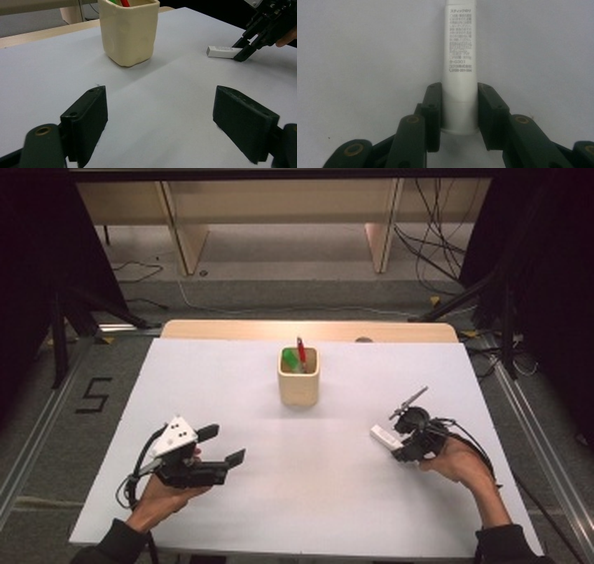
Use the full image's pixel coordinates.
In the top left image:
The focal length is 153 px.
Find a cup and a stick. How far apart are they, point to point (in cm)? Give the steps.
Cup: at (129, 31), depth ≈ 23.5 cm
Stick: at (222, 52), depth ≈ 34.0 cm
Difference across the image ≈ 19.6 cm
Depth difference = 34.0 - 23.5 = 10.5 cm
Total distance = sqrt(difference across the image^2 + depth difference^2) = sqrt(19.6^2 + 10.5^2) = 22.2 cm
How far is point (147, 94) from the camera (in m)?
0.25
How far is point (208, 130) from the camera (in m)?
0.21
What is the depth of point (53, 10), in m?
2.16
